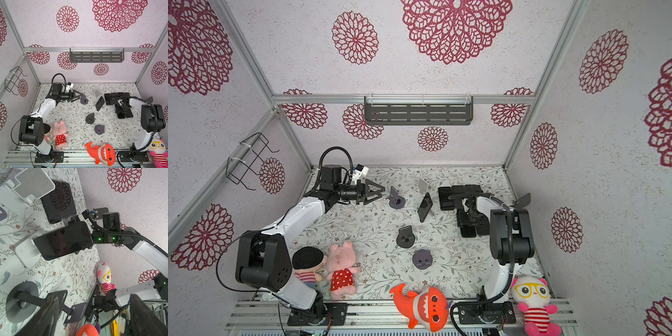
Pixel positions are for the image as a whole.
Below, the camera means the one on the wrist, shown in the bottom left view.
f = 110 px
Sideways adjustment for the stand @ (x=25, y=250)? From here, 182 mm to the left.
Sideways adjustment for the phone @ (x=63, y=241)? From here, 80 mm to the left.
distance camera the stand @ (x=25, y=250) 287 mm from the camera.
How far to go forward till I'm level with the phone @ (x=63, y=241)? Something like 193 mm.
